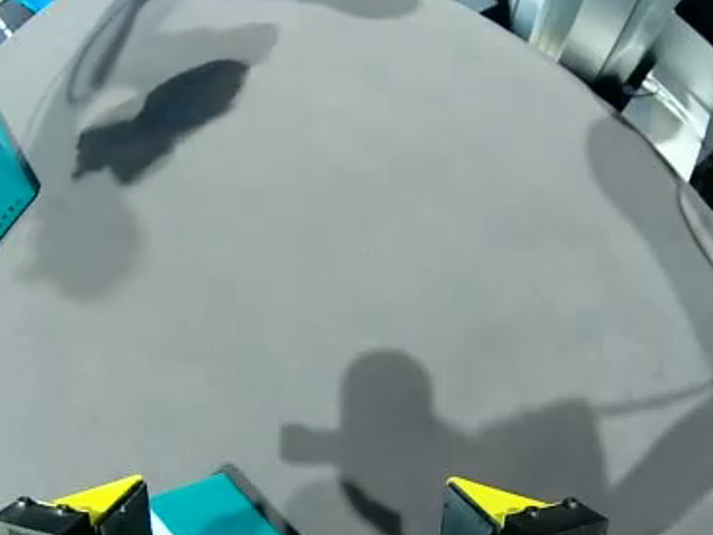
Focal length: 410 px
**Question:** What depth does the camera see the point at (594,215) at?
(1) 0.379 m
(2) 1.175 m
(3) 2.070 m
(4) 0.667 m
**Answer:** (1) 0.379 m

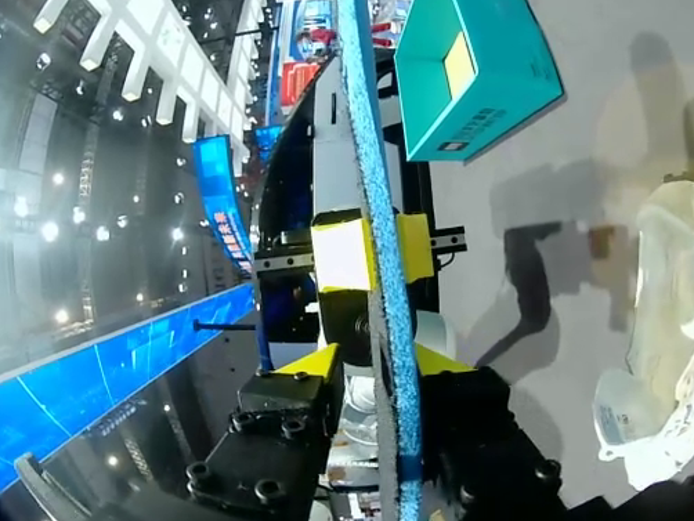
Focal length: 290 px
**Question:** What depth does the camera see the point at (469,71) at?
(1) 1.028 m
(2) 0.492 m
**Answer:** (2) 0.492 m

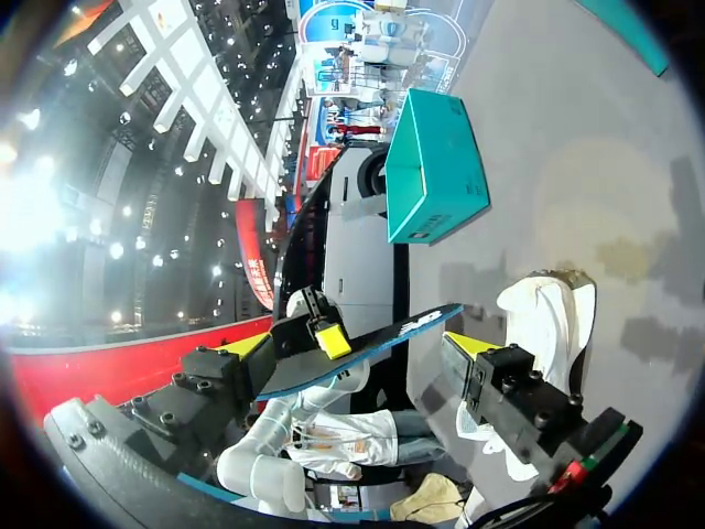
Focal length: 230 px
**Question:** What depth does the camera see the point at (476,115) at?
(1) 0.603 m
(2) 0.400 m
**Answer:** (2) 0.400 m

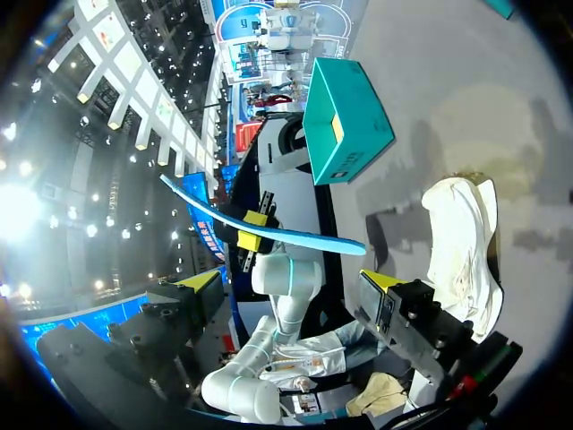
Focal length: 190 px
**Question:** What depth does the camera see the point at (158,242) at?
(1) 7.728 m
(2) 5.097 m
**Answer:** (2) 5.097 m

